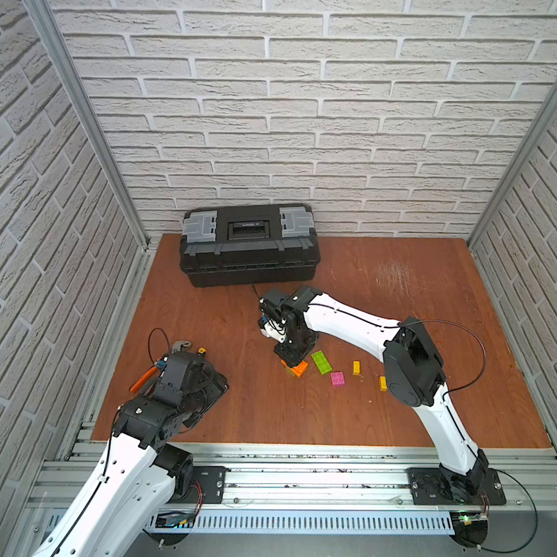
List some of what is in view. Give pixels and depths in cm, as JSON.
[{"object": "black plastic toolbox", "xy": [244, 246], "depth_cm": 97.9}]
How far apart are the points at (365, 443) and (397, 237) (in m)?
0.731
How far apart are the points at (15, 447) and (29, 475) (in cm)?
8.8
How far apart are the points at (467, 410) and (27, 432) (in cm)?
101.1
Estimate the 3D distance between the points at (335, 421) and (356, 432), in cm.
5.5
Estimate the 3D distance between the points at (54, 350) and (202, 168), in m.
0.625
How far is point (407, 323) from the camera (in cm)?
57.4
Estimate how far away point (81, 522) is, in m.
0.438
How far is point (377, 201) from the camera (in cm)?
114.7
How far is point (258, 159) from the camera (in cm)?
102.4
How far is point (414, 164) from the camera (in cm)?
103.9
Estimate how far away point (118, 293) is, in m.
1.116
